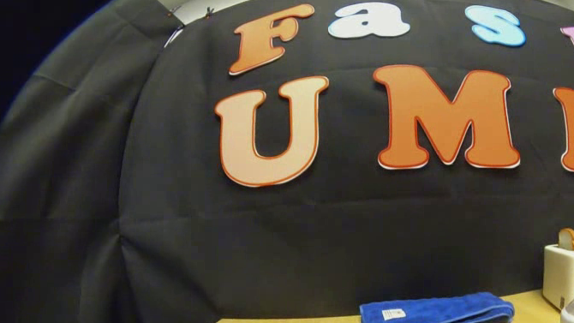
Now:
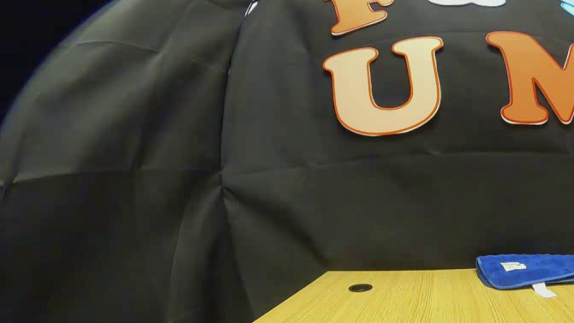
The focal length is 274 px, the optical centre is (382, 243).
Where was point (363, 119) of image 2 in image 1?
[245, 169]
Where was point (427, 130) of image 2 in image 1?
[304, 180]
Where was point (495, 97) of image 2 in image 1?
[374, 140]
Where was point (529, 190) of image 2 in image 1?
[407, 235]
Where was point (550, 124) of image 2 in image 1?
[430, 166]
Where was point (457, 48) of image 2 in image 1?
[343, 87]
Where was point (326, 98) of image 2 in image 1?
[215, 144]
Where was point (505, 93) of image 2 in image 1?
[385, 136]
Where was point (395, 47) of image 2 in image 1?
[281, 89]
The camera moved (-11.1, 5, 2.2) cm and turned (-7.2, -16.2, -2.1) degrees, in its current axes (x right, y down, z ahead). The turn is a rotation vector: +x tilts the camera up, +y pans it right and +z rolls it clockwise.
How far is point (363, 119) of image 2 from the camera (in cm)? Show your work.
Match in image 1: (245, 169)
Lens distortion: too large to triangulate
Depth by eye ≈ 62.9 cm
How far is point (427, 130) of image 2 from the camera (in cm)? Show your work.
Match in image 1: (304, 180)
Lens distortion: too large to triangulate
Depth by eye ≈ 60.4 cm
